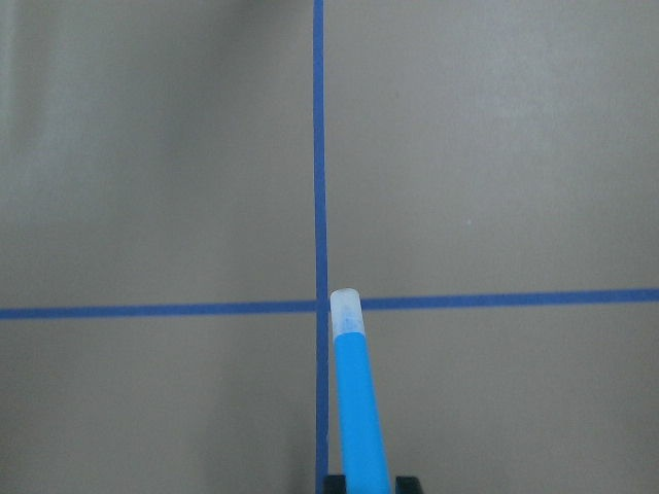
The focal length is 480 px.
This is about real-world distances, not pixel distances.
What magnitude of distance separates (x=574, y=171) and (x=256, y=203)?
0.902 ft

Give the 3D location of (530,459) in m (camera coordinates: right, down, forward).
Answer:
(0.147, 0.157, 0.347)

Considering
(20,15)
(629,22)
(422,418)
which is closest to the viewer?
(422,418)

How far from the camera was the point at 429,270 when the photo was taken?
0.395 m

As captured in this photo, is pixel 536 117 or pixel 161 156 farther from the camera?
pixel 161 156

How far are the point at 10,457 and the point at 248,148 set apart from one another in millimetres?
346

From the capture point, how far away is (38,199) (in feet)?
1.568

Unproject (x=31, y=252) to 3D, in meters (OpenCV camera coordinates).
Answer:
(-0.292, 0.007, 0.463)

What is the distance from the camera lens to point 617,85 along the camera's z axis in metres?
0.409

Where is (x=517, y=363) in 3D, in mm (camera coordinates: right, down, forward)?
(145, 91, 366)

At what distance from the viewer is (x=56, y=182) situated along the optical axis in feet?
1.573

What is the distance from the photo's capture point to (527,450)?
1.146 feet

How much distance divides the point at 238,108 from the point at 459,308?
0.281 meters

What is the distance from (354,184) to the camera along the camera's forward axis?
0.424 meters

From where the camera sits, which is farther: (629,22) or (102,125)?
(102,125)

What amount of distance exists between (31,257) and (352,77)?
357 millimetres

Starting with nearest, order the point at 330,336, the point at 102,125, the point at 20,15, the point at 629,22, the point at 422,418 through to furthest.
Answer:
1. the point at 422,418
2. the point at 330,336
3. the point at 629,22
4. the point at 102,125
5. the point at 20,15

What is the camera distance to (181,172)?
0.458 m

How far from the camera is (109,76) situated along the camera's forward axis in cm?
50.3

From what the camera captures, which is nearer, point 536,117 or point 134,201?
point 536,117

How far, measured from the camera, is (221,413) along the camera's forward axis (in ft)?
1.289

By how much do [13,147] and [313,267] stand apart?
1.160 ft

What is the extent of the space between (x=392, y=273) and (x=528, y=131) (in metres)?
0.172
